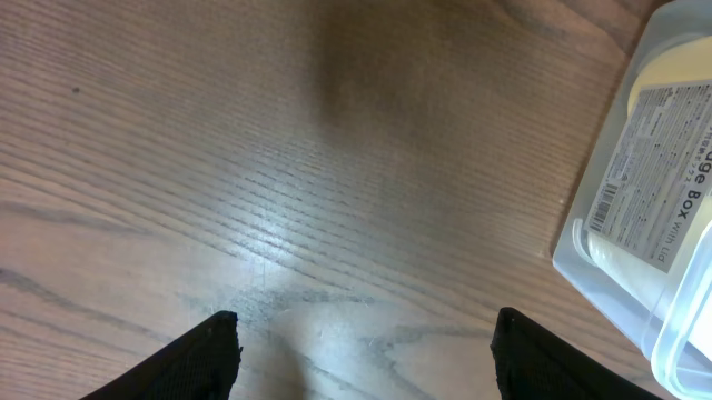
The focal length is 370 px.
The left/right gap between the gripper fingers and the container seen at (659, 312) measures 12.4 cm to the right.
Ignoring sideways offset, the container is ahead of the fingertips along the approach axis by 4.3 cm.
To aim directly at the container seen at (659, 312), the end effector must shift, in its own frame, down.
